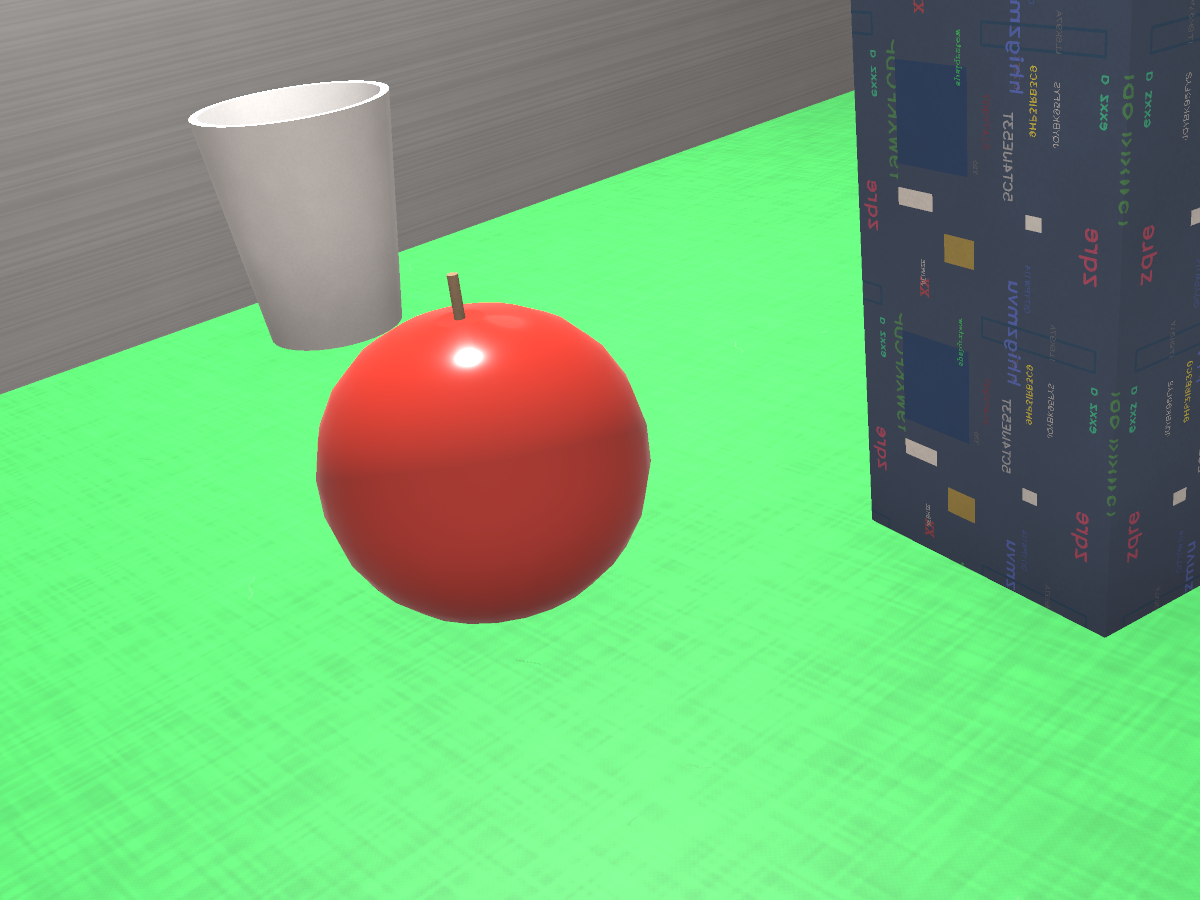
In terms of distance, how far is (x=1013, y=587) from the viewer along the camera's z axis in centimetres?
30.4

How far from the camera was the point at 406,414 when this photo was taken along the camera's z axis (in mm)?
284

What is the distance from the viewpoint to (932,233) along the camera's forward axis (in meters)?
0.29

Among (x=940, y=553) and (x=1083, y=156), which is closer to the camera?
(x=1083, y=156)

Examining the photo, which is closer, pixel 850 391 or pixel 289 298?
pixel 850 391

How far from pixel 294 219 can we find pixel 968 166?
27.1 centimetres

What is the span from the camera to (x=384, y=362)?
0.29 metres

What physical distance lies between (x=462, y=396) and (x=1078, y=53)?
0.13 metres

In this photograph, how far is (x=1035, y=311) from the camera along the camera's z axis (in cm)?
27.2

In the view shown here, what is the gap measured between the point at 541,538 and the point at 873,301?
0.311 feet

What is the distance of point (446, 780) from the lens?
0.885 feet

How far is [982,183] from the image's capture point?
273 millimetres

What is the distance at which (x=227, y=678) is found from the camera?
1.025 feet

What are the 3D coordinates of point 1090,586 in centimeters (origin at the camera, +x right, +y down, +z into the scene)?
(10.1, 2.8, 28.4)

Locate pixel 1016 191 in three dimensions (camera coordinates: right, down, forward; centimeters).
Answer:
(8.0, -5.0, 26.6)

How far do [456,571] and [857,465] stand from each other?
0.13 m
